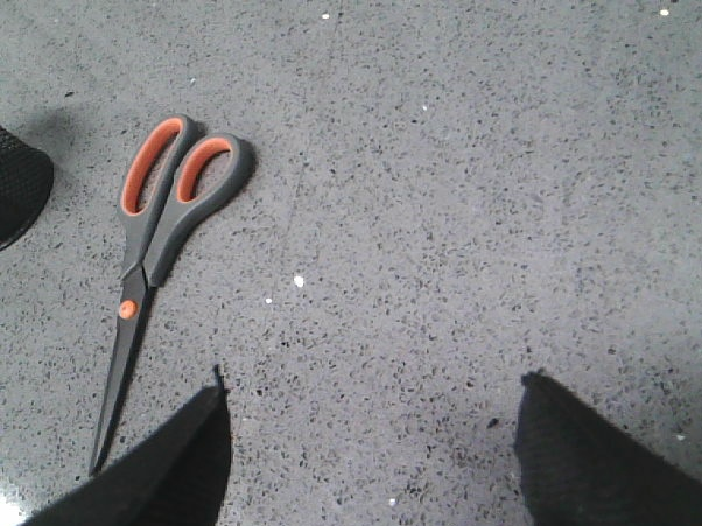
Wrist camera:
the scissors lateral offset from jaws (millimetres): left by 116
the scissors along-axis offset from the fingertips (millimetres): 203
